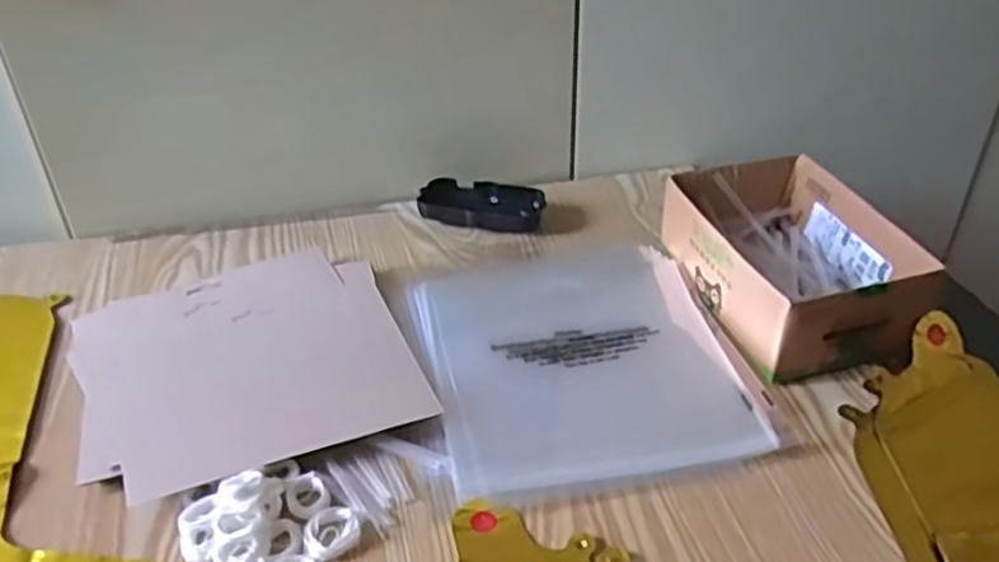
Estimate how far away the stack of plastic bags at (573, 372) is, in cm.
60.3
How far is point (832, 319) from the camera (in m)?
0.59
